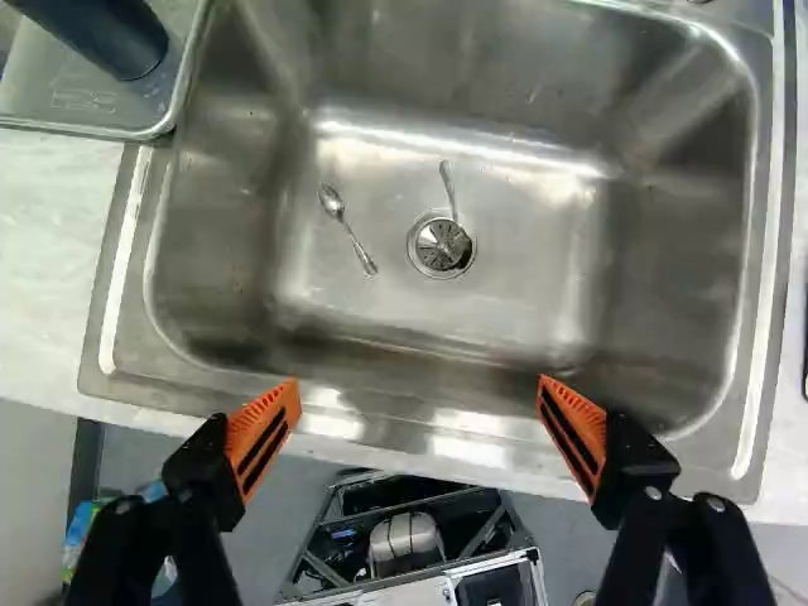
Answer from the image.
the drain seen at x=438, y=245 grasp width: 10.8 cm
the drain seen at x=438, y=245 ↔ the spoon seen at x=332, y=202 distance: 18.0 cm
